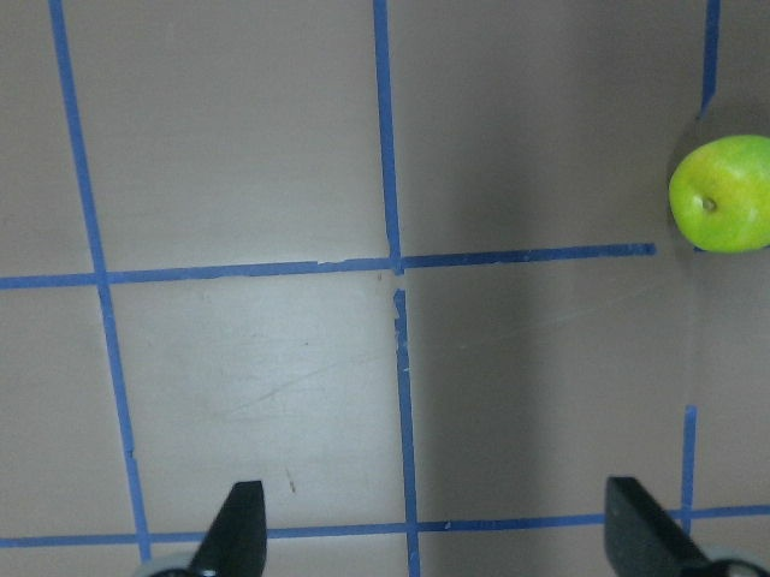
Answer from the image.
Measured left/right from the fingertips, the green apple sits 0.214 m right.
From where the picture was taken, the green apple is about 0.383 m away.
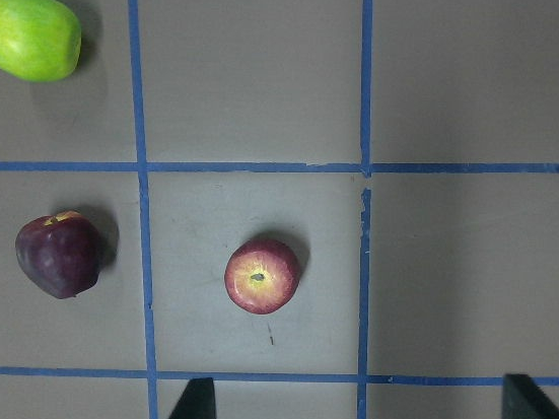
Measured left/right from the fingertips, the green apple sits 0.274 m left.
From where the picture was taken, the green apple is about 0.429 m away.
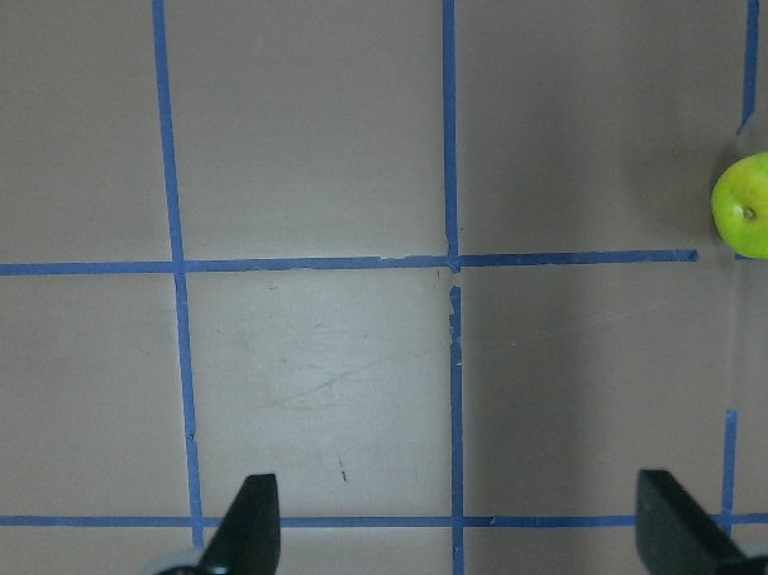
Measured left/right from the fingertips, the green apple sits 0.243 m right.
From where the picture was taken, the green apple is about 0.436 m away.
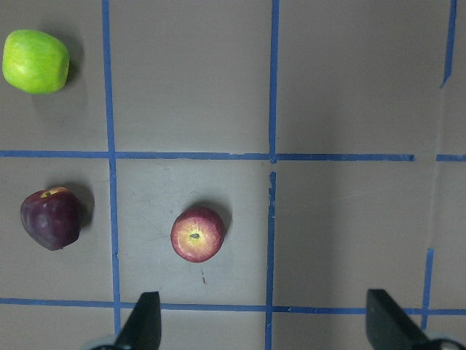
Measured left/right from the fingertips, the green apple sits 0.268 m left.
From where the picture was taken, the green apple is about 0.429 m away.
